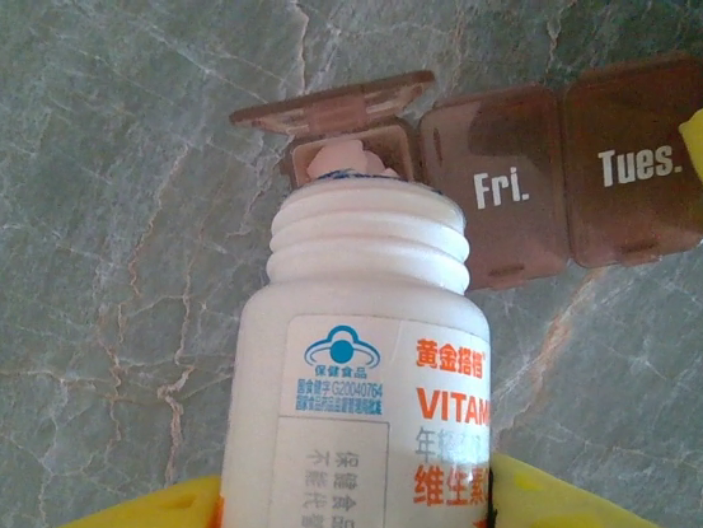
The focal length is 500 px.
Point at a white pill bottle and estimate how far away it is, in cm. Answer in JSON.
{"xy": [355, 490], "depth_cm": 6.3}
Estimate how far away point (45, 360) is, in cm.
14.1
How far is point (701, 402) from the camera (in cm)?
13.8
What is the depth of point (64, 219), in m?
0.130
